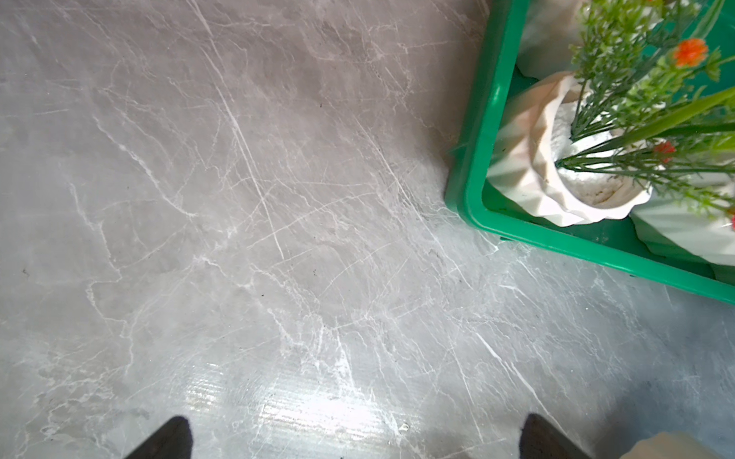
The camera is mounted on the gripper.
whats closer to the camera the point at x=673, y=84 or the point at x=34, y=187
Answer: The point at x=673, y=84
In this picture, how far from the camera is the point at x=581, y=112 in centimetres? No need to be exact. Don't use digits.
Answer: Twenty centimetres
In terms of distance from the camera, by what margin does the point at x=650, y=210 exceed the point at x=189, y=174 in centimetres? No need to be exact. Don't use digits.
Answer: Five centimetres
